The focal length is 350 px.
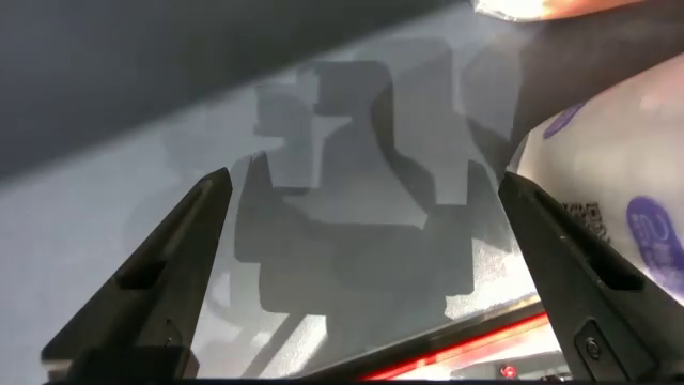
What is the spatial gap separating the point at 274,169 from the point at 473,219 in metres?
0.095

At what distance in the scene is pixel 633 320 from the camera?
0.071 metres

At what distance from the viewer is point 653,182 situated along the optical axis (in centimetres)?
8.1

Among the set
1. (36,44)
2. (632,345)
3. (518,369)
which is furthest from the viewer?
(36,44)

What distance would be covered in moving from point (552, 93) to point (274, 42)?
13.5cm

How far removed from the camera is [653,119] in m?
0.085

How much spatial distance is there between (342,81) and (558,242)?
0.386ft

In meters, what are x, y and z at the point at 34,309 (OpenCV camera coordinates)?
(-0.147, 0.054, 0.168)

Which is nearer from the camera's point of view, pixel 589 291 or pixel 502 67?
pixel 589 291

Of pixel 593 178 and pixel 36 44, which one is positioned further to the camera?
pixel 36 44

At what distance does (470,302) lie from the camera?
0.503 feet

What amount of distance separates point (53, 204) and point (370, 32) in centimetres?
17.9

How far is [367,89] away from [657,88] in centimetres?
10.8

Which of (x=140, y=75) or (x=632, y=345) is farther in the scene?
(x=140, y=75)

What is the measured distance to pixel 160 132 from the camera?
0.574ft

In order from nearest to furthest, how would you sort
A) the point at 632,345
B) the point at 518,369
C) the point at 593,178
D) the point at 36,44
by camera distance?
the point at 632,345, the point at 593,178, the point at 518,369, the point at 36,44

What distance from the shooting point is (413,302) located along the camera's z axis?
155mm

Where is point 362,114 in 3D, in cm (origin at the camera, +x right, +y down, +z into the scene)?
(1.0, -3.9, 16.8)

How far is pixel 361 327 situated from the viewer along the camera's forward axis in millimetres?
155

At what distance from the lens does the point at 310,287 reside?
15.9 cm

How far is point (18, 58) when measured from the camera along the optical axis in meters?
0.186

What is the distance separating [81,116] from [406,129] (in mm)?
164

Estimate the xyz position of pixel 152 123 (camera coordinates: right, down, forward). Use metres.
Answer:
(-0.094, -0.036, 0.176)
